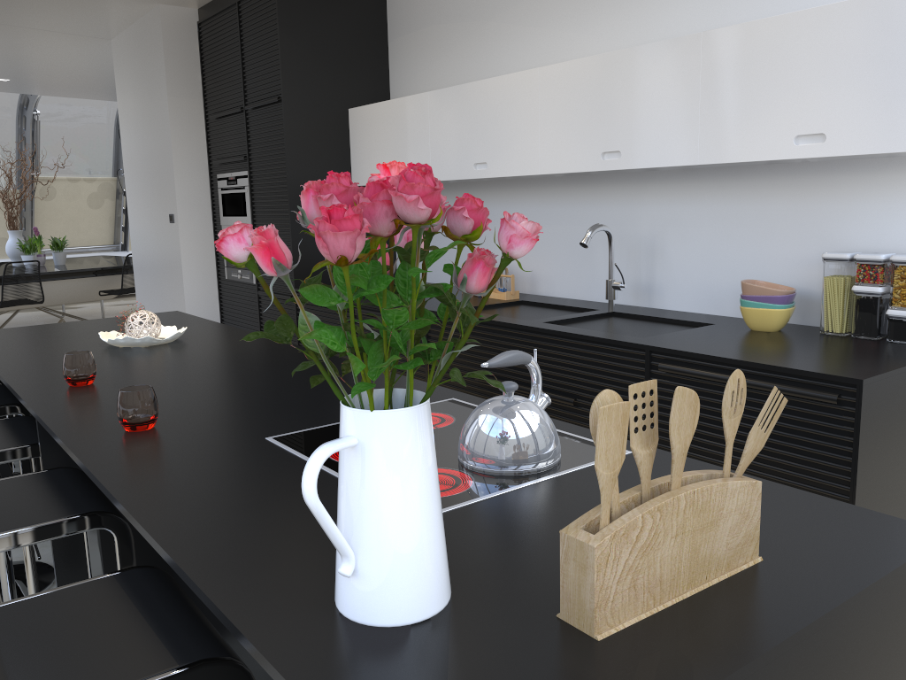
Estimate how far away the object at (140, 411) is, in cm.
197.2
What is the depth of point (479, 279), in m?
4.560
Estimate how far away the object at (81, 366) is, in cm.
249.1
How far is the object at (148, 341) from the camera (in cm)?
327.8
